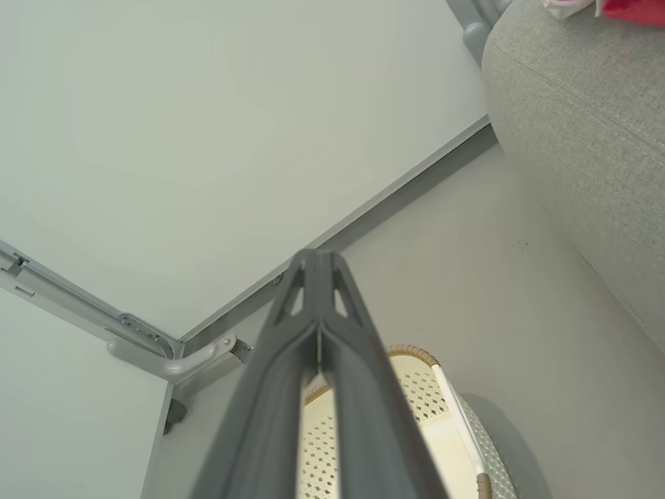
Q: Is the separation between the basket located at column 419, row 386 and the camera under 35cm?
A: no
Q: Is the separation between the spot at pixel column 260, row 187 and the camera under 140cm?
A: yes
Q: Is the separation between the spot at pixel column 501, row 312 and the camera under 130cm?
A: yes
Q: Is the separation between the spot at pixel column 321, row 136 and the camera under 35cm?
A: no
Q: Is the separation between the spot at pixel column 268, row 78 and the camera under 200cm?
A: yes
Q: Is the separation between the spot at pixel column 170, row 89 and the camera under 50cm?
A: no
